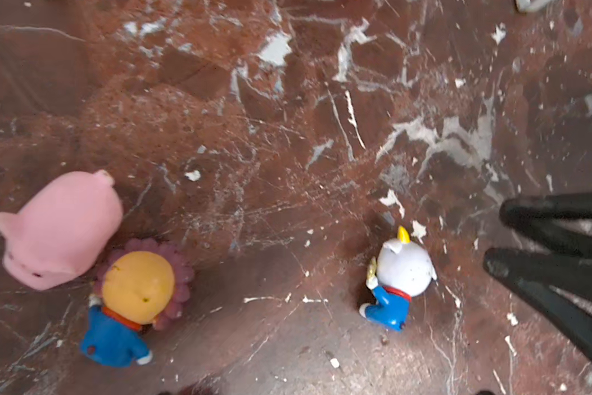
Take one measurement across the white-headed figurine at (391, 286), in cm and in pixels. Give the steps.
True span ≈ 4.3 cm
Edges: (370, 319), (419, 246)
Span in pixels = √((419 − 370)² + (319 − 246)²) = 88 px
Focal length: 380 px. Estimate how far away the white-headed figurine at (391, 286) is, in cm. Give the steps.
Depth = focal length × true span ÷ span in pixels = 380 × 4.3 ÷ 88 = 18.6 cm
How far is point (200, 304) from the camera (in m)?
0.180
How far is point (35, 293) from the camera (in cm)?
16.0
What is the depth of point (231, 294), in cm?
18.5
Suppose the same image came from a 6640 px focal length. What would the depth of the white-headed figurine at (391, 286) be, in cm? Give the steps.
Depth = focal length × true span ÷ span in pixels = 6640 × 4.3 ÷ 88 = 324.5 cm
